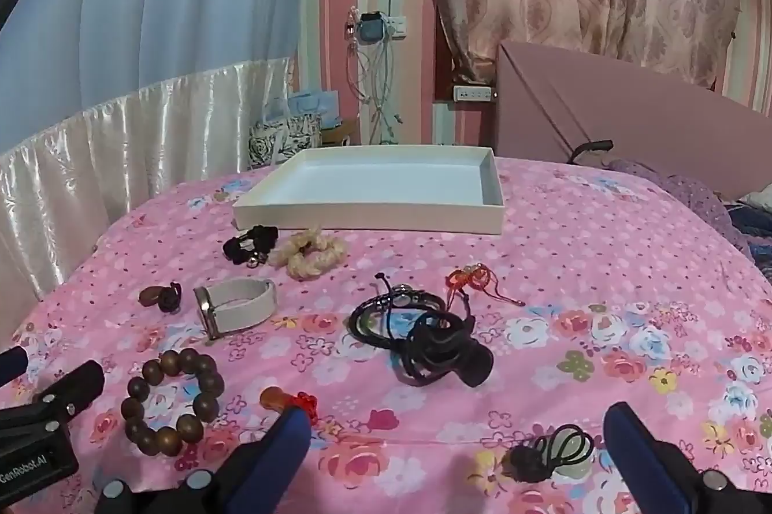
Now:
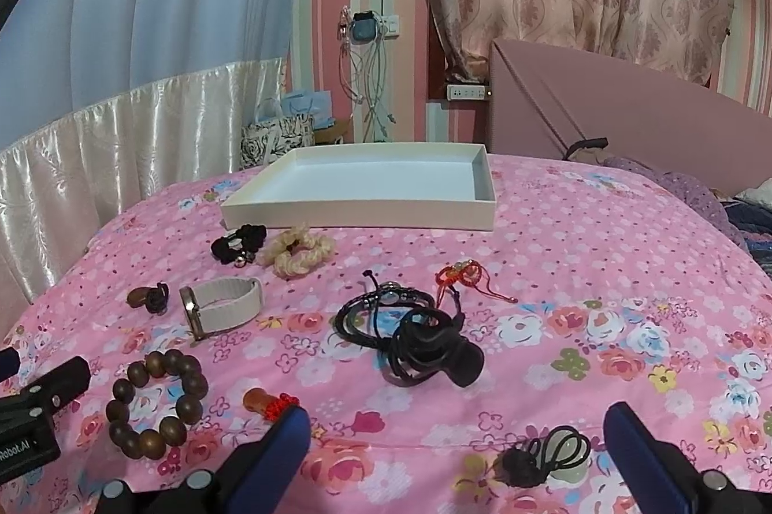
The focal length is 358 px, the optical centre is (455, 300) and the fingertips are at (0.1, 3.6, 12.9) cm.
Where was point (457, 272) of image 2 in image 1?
[466, 275]
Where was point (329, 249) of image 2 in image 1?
[341, 251]
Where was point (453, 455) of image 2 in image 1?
[465, 451]
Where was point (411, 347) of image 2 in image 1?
[424, 349]
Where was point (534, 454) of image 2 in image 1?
[540, 451]
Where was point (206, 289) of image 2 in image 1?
[221, 289]
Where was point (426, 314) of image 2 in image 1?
[437, 316]
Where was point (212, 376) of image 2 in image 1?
[228, 375]
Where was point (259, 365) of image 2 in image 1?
[275, 364]
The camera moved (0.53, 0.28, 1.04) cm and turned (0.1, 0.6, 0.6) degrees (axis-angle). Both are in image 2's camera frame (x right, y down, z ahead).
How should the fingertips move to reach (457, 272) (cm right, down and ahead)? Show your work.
Same point in image 1: (466, 275)
Lens distortion: small
Without the rotation = (466, 275) rotated by (-0.1, -0.6, -0.6) degrees = (462, 276)
Disparity in x = 462 - 457 = 5 px, too small to triangulate
Estimated depth ≈ 31.0 cm
Right of the camera = (x - centre x) · depth / focal length = (457 - 455) · 31.0 / 358 = 0.2 cm
Down from the camera = (y - centre y) · depth / focal length = (272 - 300) · 31.0 / 358 = -2.4 cm
Offset = (right, down, depth) - fingertips = (0.2, -2.4, 31.0) - (0.1, 3.6, 12.9) = (0.1, -6.0, 18.1) cm
Between the fingers? no
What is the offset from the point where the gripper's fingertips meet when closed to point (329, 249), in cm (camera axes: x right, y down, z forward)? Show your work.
Same point in image 1: (341, 251)
Lens distortion: small
Without the rotation = (341, 251) rotated by (-0.1, -0.6, -0.6) degrees = (336, 253)
Disparity in x = 336 - 329 = 7 px, too small to triangulate
Estimated depth ≈ 31.1 cm
Right of the camera ≈ -11.6 cm
Down from the camera ≈ -4.7 cm
Offset = (right, down, depth) - fingertips = (-11.6, -4.7, 31.1) - (0.1, 3.6, 12.9) = (-11.7, -8.3, 18.2) cm
Between the fingers? no
